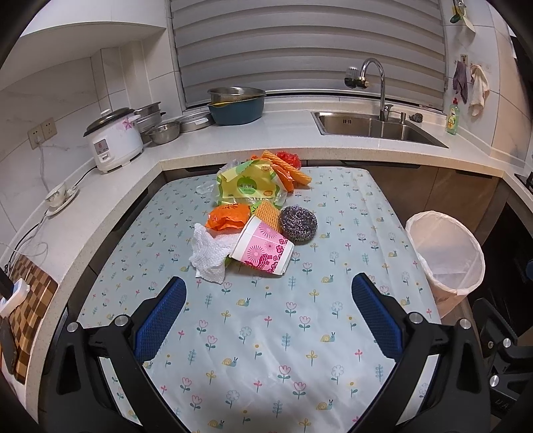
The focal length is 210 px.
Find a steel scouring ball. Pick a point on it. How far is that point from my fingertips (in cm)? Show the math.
Where the fingertips would meet: at (266, 269), depth: about 13.1 cm
Steel scouring ball: at (297, 222), depth: about 35.3 cm
Forward = object depth - fingertip depth = 35.3 - 13.1 = 22.2 cm
Right of the fingertips: about 5.3 cm
Down from the fingertips: about -2.4 cm
Straight-line distance = sqrt(forward^2 + right^2 + down^2) = sqrt(22.2^2 + 5.3^2 + (-2.4)^2) = 22.9 cm
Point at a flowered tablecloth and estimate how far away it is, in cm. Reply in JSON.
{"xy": [266, 333], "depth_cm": 24.9}
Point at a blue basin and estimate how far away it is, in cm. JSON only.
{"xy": [237, 108], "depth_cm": 78.1}
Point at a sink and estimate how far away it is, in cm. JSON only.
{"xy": [373, 128], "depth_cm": 90.7}
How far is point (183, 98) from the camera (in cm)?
101.8
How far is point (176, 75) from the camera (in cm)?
90.5
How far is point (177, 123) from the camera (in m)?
0.82
